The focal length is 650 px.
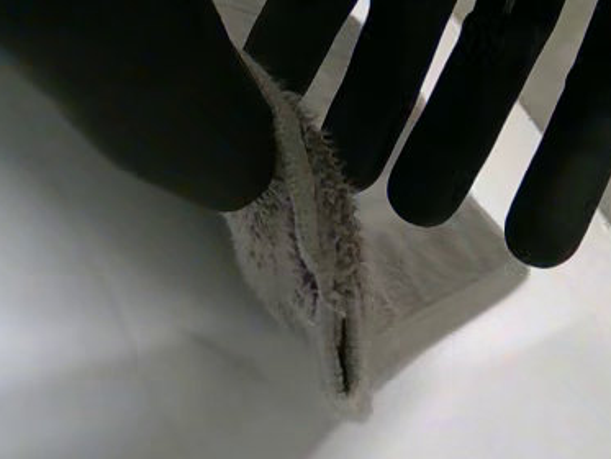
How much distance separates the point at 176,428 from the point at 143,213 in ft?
0.313

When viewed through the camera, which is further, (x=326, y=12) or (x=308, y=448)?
(x=308, y=448)

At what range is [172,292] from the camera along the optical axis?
0.872 feet

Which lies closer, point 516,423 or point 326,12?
point 326,12

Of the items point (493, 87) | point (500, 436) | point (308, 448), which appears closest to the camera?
point (493, 87)

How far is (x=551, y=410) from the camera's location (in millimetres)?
371

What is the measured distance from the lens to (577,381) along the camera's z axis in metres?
0.406

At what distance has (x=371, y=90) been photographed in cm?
13.7

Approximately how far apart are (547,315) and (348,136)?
0.345 m

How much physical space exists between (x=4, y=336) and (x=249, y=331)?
0.097m

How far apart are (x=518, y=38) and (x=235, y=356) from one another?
0.590 feet

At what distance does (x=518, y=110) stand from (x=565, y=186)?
60.5 cm

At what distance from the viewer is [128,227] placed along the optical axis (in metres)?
0.273

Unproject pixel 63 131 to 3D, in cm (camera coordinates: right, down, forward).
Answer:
(-10.4, -4.2, 28.3)

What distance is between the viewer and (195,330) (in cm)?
26.1

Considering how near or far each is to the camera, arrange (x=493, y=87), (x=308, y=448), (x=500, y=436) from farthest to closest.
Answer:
(x=500, y=436)
(x=308, y=448)
(x=493, y=87)

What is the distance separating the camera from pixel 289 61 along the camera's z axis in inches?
5.42

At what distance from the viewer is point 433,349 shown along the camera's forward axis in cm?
34.0

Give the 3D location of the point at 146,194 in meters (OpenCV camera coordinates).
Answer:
(-0.070, -0.015, 0.289)

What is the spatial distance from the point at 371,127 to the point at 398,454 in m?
0.193

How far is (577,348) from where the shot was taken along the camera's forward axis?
17.03 inches

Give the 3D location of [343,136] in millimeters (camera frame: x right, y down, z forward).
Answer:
(8, -20, 140)

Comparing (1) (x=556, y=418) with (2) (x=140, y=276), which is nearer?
(2) (x=140, y=276)
